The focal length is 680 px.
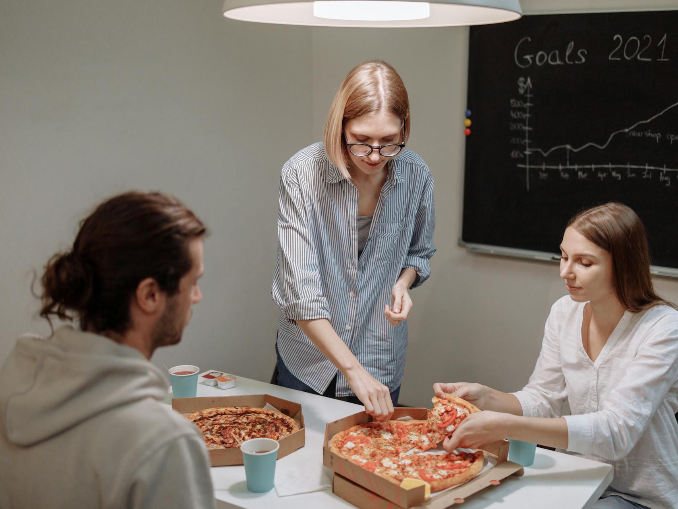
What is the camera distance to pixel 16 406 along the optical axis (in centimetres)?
104

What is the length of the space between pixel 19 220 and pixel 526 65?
87.4 inches

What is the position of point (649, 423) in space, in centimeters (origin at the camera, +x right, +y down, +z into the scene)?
(78, 42, 169)

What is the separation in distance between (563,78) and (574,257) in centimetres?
148

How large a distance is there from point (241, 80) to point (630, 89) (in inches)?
70.0

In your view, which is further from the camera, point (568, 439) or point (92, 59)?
point (92, 59)

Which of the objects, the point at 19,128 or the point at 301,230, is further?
the point at 19,128

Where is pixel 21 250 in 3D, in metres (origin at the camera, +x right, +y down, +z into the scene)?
(-1.17, -0.01, 2.54)

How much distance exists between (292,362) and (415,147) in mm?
1727

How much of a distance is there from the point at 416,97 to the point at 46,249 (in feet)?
6.14

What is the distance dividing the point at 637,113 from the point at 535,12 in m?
0.64

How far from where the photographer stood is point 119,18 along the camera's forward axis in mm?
2748

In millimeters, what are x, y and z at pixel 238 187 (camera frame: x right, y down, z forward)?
(-500, -334, 3398)

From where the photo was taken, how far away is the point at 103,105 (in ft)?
8.98

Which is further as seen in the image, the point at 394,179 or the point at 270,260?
the point at 270,260

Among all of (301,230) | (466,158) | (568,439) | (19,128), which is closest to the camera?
(568,439)

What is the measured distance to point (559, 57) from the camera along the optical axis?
2976 millimetres

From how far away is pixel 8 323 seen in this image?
2535mm

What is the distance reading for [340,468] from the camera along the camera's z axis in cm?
144

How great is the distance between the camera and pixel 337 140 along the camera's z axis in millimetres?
1898

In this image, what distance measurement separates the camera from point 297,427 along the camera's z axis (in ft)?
5.61

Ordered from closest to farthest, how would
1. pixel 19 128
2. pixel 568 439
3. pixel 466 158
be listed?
1. pixel 568 439
2. pixel 19 128
3. pixel 466 158

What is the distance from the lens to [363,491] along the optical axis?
1398 mm
